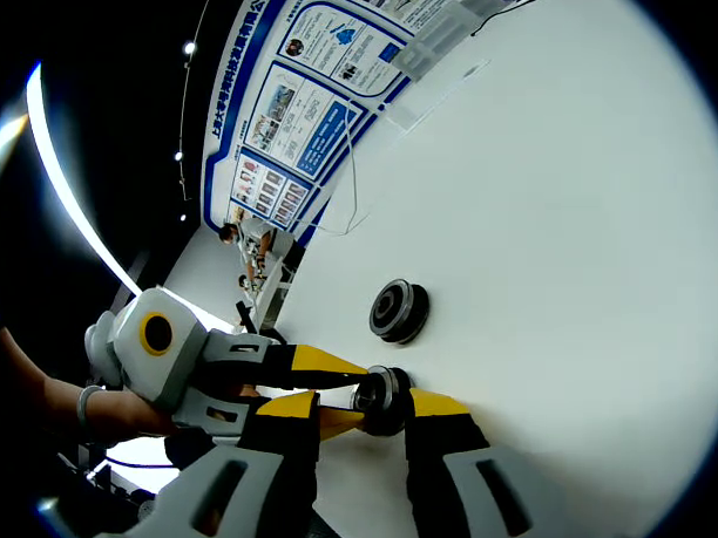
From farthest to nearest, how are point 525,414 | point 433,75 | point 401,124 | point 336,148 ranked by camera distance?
point 336,148 → point 433,75 → point 401,124 → point 525,414

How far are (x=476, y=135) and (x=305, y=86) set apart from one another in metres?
2.323

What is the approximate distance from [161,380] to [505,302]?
0.632ft

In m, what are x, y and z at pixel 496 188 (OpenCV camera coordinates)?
(0.095, -0.057, 0.147)

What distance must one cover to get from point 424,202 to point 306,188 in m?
2.928

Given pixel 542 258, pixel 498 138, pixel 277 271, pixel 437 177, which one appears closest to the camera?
pixel 542 258

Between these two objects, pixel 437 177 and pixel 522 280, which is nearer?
pixel 522 280

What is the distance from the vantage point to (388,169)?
1.385 ft

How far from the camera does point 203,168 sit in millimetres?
2914

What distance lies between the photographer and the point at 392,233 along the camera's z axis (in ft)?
0.876

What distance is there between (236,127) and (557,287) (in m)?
3.151

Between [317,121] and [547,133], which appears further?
[317,121]

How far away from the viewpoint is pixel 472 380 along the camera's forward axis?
0.099m

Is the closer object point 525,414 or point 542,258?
point 525,414

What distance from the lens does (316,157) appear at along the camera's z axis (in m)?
2.517

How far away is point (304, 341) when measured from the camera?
353mm

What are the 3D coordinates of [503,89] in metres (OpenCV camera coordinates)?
(0.162, -0.205, 0.190)

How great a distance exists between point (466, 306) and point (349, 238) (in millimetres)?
301

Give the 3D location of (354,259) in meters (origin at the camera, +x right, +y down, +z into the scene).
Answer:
(-0.006, -0.013, 0.334)

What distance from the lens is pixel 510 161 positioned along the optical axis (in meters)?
0.143

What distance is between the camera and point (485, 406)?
0.086 metres

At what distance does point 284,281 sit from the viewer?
2.231 m

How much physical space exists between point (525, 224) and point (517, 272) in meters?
0.030
